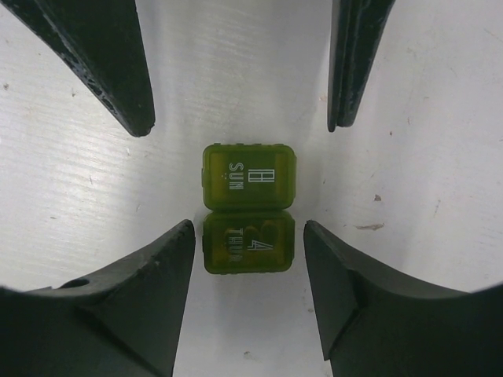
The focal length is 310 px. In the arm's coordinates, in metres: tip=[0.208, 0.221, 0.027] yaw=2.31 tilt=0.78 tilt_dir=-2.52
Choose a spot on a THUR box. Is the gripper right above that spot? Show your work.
THUR box: pixel (248, 245)
Spot straight below the gripper: (249, 226)
Gap right in the picture ≈ -0.001 m
Gap up in the picture ≈ -0.006 m
Picture right, in the arm's axes = (cos(yaw), sin(yaw)) = (cos(2.31), sin(2.31)) = (-0.674, 0.739)
Picture up, in the arm's axes = (-sin(yaw), cos(yaw)) = (-0.739, -0.674)
Move = gap right · picture right + gap up · picture up = -0.001 · (-0.674, 0.739) + (-0.006) · (-0.739, -0.674) = (0.005, 0.003) m
Goal = tip + move = (0.208, 0.221) + (0.005, 0.003) = (0.213, 0.224) m
Length of the move = √(0.005² + 0.003²) = 0.006 m
Lined up (within 0.02 m)? 0.006 < 0.02, so yes
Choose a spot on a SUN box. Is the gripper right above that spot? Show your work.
SUN box: pixel (248, 177)
Spot straight below the gripper: (249, 226)
Gap right in the picture ≈ -0.002 m
Gap up in the picture ≈ 0.025 m
Picture right, in the arm's axes = (cos(yaw), sin(yaw)) = (cos(2.31), sin(2.31)) = (-0.674, 0.739)
Picture up, in the arm's axes = (-sin(yaw), cos(yaw)) = (-0.739, -0.674)
Move = gap right · picture right + gap up · picture up = -0.002 · (-0.674, 0.739) + 0.025 · (-0.739, -0.674) = (-0.017, -0.018) m
Goal = tip + move = (0.208, 0.221) + (-0.017, -0.018) = (0.191, 0.203) m
Length of the move = √((-0.017)² + (-0.018)²) = 0.025 m
Lined up (within 0.02 m)? 0.025 ≥ 0.02, so no
